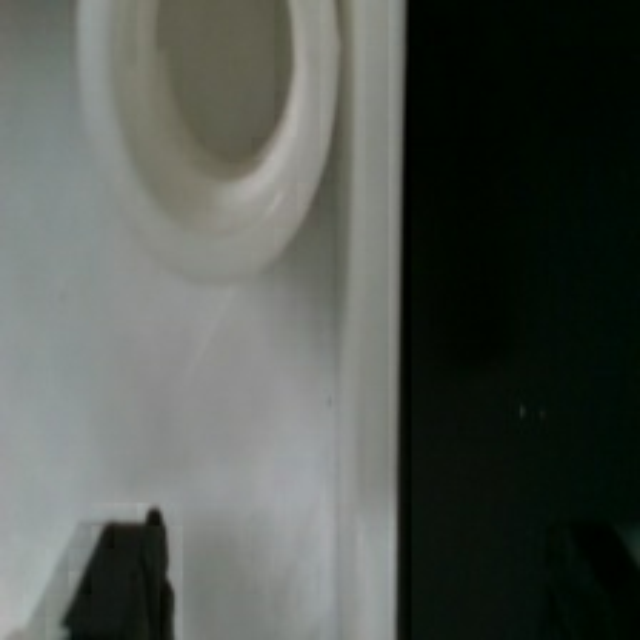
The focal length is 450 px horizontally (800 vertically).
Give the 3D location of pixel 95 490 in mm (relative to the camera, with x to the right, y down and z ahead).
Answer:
(-53, 23, 105)

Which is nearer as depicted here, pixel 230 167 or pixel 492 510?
pixel 230 167

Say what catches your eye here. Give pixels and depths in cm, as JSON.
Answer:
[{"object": "round corner socket", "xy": [215, 130], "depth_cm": 9.2}]

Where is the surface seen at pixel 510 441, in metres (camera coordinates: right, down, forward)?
(0.046, 0.018, 0.113)

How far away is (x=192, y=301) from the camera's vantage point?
0.324ft

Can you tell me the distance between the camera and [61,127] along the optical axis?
90mm

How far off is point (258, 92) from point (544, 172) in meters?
0.064

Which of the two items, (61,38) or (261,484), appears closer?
(61,38)

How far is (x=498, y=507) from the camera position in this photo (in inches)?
4.60

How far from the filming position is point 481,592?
0.122 meters

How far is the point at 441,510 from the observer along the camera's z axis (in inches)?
4.55

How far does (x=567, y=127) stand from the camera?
100mm

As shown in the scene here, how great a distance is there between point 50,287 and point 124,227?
1.8 centimetres

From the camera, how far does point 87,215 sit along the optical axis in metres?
0.094

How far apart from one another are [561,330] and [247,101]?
79 millimetres

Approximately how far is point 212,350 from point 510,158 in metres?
0.070

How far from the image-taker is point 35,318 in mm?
96
